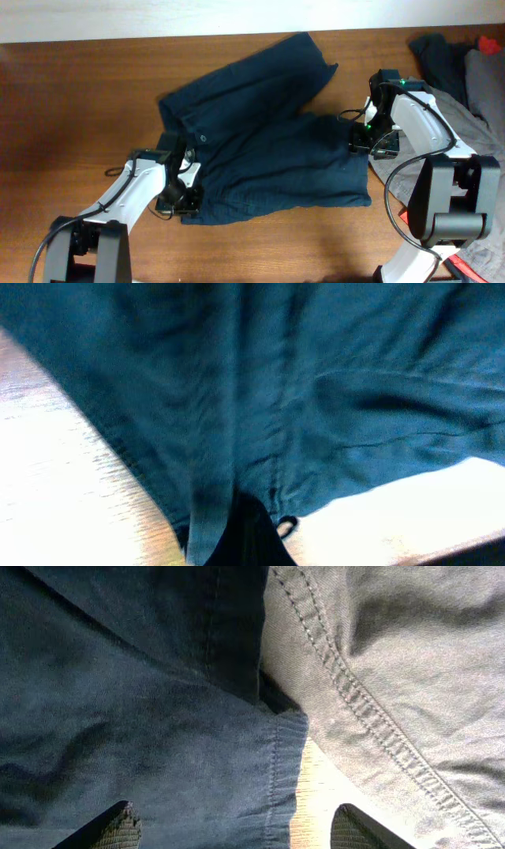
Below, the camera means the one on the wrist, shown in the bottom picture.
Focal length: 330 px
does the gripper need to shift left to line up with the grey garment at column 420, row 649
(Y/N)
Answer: N
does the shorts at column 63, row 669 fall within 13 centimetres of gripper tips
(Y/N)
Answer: Y
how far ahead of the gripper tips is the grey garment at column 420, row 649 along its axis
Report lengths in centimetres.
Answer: 4 centimetres
